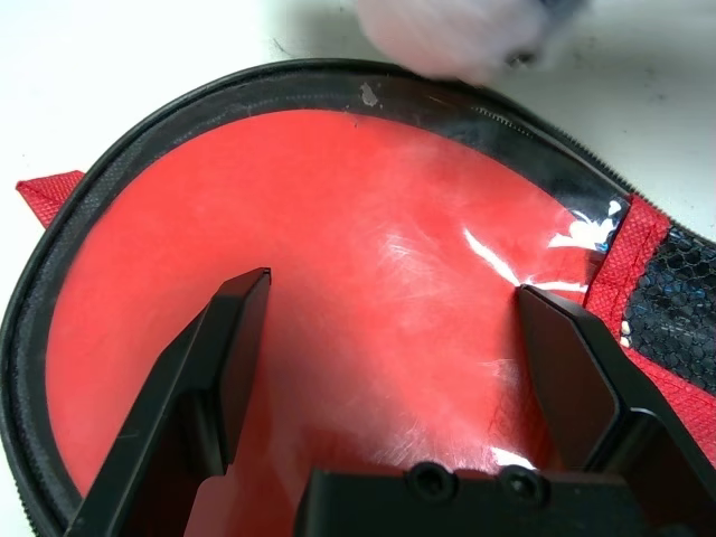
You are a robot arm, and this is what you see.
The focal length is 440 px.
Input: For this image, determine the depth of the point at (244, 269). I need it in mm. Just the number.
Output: 134
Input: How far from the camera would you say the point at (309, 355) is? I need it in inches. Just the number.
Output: 5.0
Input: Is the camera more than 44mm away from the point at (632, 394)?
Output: Yes.
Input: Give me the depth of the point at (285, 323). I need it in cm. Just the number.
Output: 12.9
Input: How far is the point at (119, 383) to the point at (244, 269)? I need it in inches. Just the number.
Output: 1.9
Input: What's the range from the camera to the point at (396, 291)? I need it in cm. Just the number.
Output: 13.2
